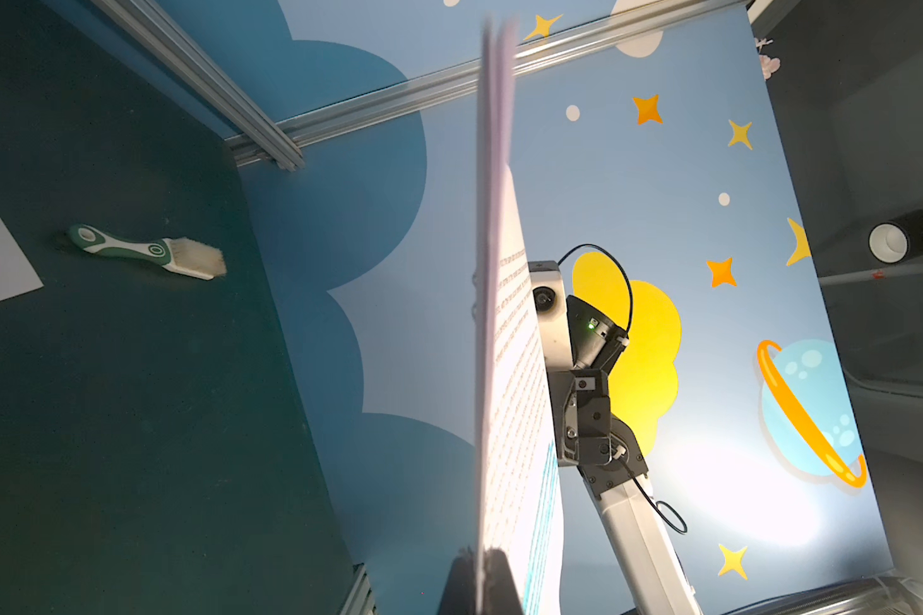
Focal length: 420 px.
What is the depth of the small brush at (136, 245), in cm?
43.0
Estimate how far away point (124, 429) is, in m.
0.35
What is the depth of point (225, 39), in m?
0.51
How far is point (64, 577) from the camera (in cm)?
28.1
